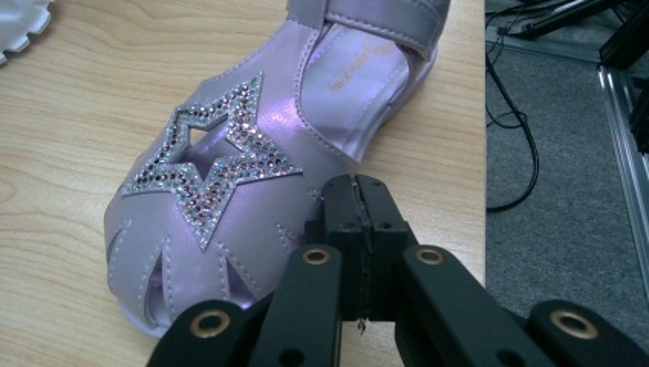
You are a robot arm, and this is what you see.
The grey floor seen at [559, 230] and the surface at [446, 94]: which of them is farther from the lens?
grey floor seen at [559, 230]
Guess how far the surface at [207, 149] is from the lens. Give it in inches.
4.2
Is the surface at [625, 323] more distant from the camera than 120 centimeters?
No
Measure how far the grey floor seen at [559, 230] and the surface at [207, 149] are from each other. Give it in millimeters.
948
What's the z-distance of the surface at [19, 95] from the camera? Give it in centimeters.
16.1
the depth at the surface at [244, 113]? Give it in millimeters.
107
